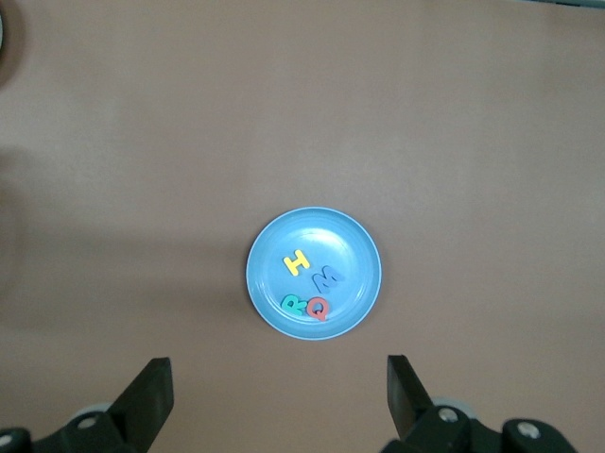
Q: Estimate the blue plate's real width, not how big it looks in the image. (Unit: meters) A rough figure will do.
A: Roughly 0.20 metres.
